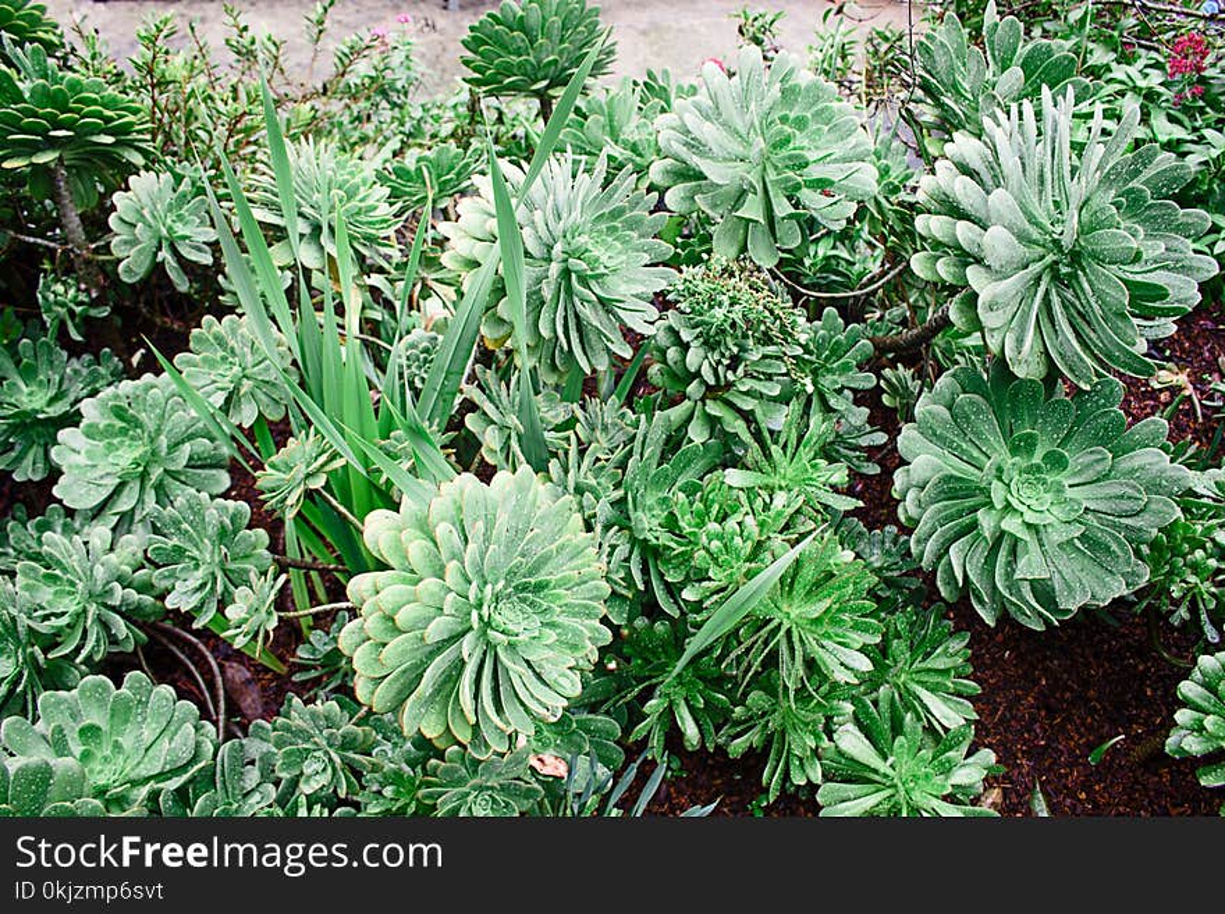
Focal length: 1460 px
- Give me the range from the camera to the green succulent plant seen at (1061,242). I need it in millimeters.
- About 1081 mm from the camera.
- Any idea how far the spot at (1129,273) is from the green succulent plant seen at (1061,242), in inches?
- Estimated: 2.7 in.
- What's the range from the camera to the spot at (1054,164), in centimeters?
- Estimated at 111.8 cm.
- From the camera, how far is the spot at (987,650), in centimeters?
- It's roughly 127.3 cm from the lens.
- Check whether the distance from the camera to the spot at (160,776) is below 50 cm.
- No.
